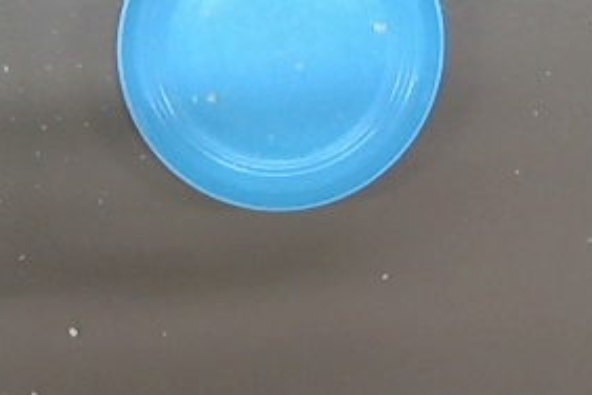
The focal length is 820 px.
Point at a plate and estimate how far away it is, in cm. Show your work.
Location: (282, 28)
Opposite edges: (118, 45), (444, 45)
Apparent size = 444 - 118 = 326 px
Real size ≈ 19.8 cm
Distance = focal length · real size / apparent size = 820 · 19.8 / 326 = 49.8 cm
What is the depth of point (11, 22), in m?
0.500
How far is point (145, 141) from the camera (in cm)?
50.6
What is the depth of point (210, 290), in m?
0.569
